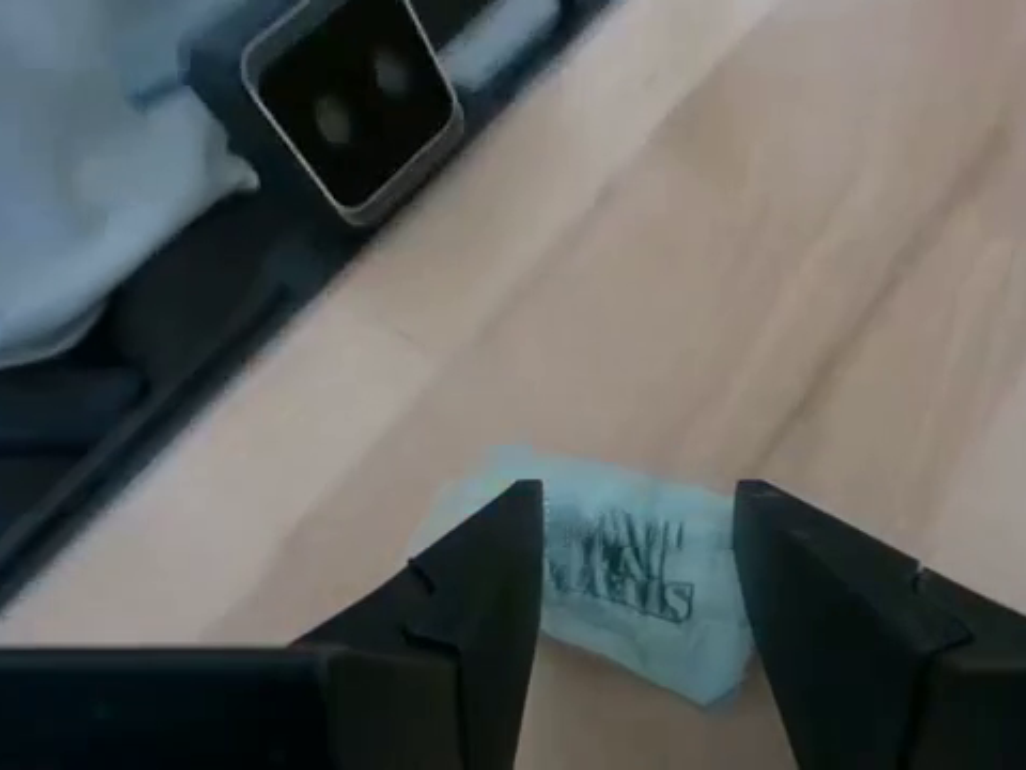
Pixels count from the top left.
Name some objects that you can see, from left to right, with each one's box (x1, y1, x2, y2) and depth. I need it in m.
black square device: [188, 0, 462, 227]; 0.155 m
white cloth: [410, 447, 755, 706]; 0.116 m

